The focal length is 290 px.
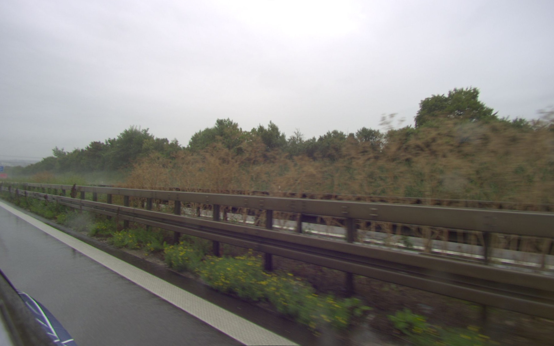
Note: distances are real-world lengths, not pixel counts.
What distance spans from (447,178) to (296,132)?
3712cm

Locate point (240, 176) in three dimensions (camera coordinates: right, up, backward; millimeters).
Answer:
(-4486, -645, -40000)

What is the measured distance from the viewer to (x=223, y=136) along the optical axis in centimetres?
4888

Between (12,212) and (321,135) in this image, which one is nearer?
(12,212)

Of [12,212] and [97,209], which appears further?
[12,212]

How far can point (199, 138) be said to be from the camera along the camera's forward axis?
5163cm

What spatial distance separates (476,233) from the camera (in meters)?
2.58

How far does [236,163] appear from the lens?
1811 inches

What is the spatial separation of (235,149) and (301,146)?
13.9m

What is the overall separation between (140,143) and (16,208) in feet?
203

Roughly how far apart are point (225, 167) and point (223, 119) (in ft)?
35.1

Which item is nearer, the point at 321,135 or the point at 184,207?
the point at 184,207

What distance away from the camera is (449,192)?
4057 millimetres

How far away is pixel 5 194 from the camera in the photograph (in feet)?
72.2

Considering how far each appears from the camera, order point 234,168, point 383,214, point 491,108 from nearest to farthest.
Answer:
point 383,214
point 491,108
point 234,168

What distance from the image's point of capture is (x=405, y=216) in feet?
9.35

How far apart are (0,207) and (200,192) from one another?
13.3 m

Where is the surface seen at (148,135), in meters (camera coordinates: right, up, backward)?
(-32.59, 9.41, -75.52)

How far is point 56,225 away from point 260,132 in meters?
36.8

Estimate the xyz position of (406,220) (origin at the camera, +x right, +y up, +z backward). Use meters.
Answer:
(1.32, -0.46, -2.83)

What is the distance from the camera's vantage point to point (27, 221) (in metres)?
9.96

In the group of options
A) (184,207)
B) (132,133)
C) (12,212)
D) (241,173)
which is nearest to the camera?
(184,207)

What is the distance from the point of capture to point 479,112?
2787cm
